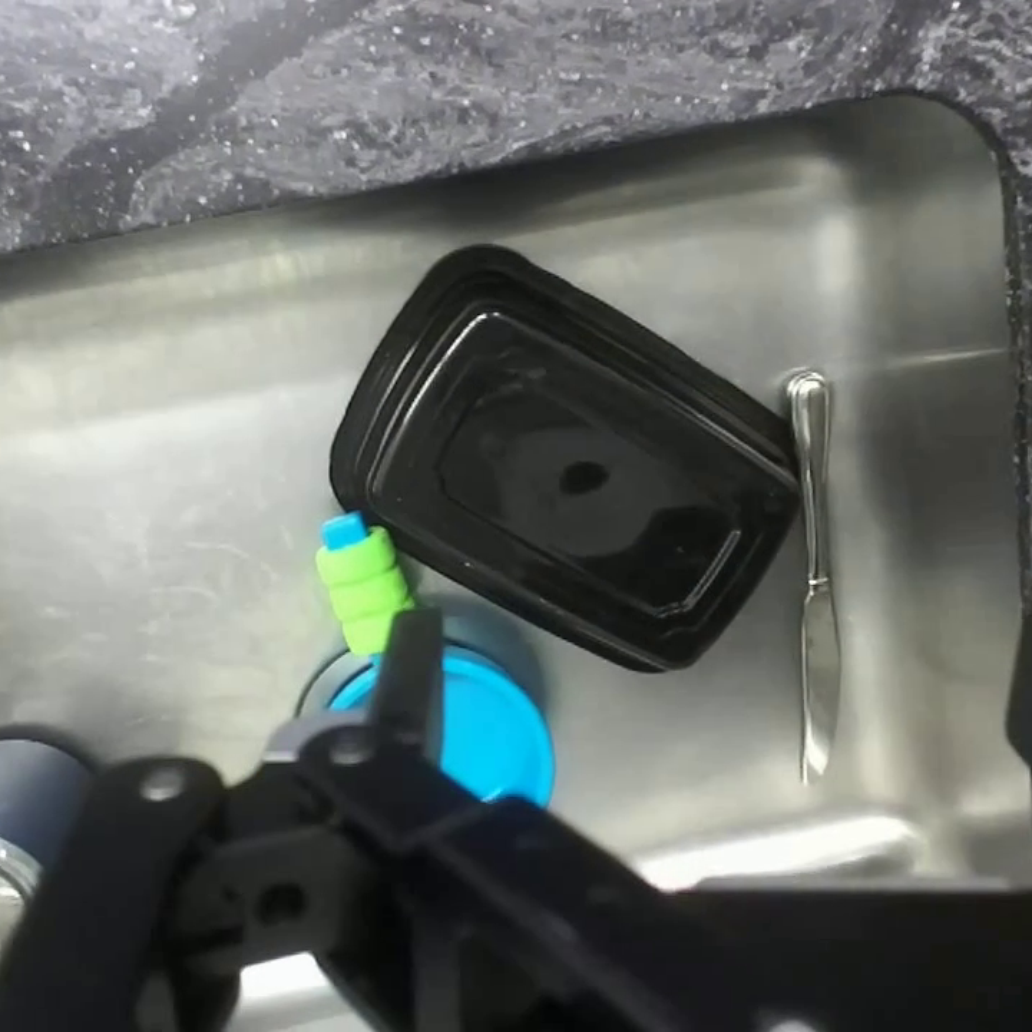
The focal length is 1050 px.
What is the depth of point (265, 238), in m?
0.468
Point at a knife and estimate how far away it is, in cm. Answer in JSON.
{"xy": [810, 406], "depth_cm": 51.4}
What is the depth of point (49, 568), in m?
0.504
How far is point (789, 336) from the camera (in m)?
0.508
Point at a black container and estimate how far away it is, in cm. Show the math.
Pixel: (569, 467)
Edges: (374, 354), (763, 574)
Size in the image = √((763 - 374)² + (574 - 354)²) = 447 px
True size ≈ 20.6 cm
Distance from the camera = focal length × true size / size in the image = 1050 × 20.6 / 447 = 48.4 cm
